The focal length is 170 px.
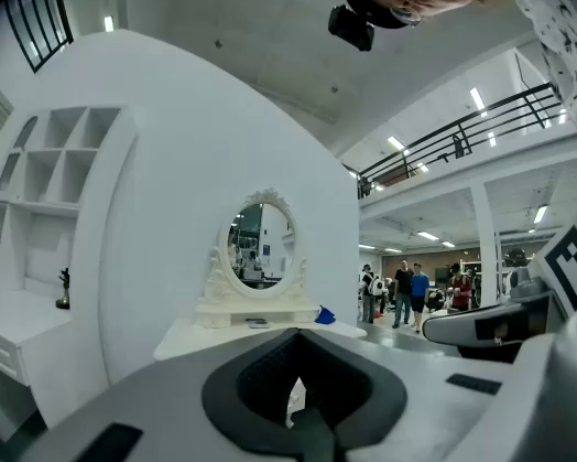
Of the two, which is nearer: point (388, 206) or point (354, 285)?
point (354, 285)

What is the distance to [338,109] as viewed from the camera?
466.2 centimetres

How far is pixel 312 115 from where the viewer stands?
15.723 ft

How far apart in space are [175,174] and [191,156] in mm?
165

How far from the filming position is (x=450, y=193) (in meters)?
2.127

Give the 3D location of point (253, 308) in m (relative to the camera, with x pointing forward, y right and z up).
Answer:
(0.878, -0.202, -0.435)

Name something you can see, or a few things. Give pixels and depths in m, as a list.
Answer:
- table (203, 340): 0.579 m

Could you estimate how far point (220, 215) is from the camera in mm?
998

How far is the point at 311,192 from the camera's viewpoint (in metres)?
1.325

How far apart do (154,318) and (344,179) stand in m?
1.830

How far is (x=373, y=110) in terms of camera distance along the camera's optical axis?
13.638 feet

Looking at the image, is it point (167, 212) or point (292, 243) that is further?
point (292, 243)

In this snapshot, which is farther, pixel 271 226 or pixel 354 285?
pixel 354 285

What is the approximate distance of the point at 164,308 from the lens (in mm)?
759

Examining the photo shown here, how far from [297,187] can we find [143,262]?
1134mm

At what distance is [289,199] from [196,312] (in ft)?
3.056

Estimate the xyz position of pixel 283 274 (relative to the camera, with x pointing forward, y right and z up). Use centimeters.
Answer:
(109.7, -3.5, -29.0)

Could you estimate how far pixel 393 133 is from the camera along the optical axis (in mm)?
4560
